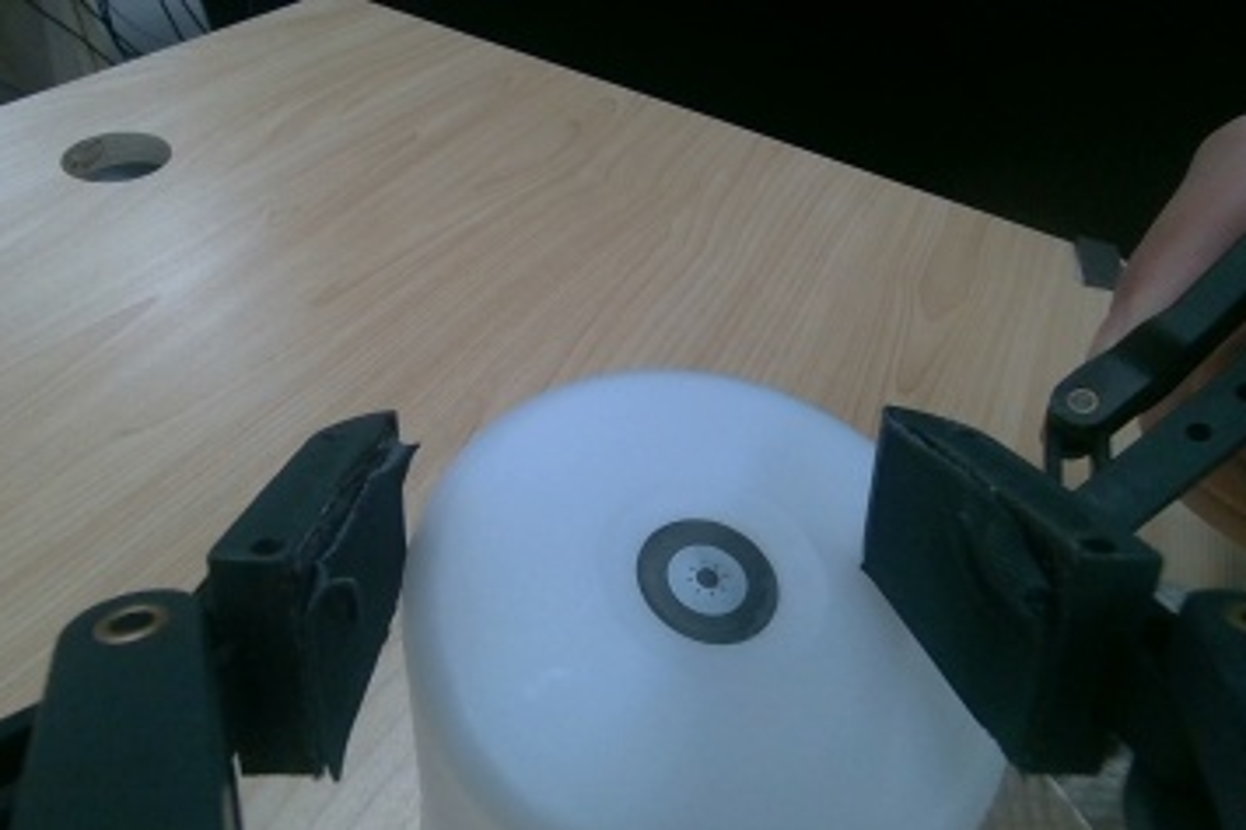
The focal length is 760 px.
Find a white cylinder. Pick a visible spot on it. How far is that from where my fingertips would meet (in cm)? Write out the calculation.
Where the fingertips would meet: at (626, 464), depth: about 11.2 cm
White cylinder: at (673, 674), depth: about 8.2 cm
Forward = object depth - fingertip depth = 8.2 - 11.2 = -3.0 cm
Right of the fingertips: about 0.2 cm
Down from the fingertips: about 2.1 cm
Distance = sqrt(forward^2 + right^2 + down^2) = sqrt((-3.0)^2 + 0.2^2 + 2.1^2) = 3.7 cm
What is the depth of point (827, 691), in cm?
8.2
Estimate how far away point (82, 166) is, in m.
0.361
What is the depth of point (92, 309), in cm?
29.4
